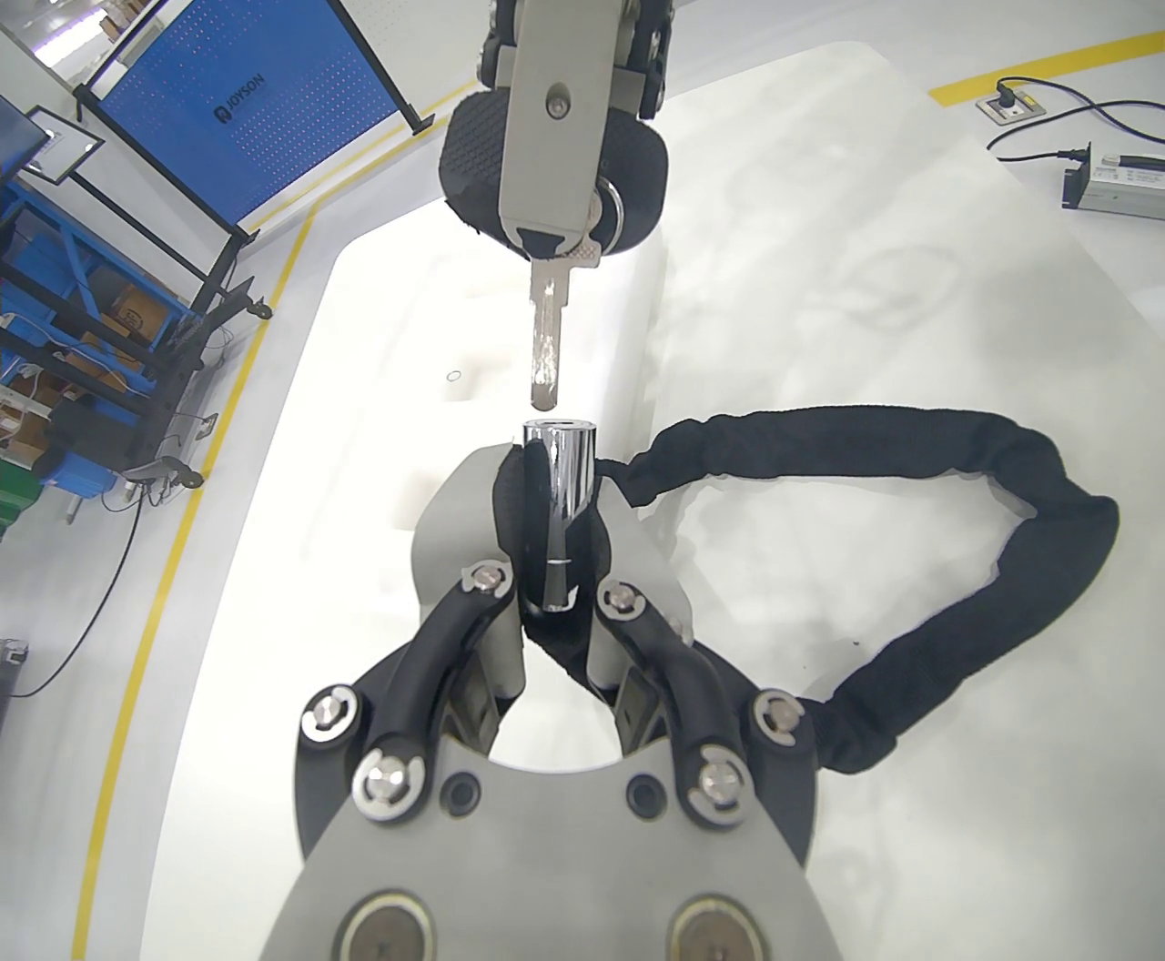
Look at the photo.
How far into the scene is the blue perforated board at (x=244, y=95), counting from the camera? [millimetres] 2248
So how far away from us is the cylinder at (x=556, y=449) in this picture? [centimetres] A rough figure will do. 11
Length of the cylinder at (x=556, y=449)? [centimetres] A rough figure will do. 5
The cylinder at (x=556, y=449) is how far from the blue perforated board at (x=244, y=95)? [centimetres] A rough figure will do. 356
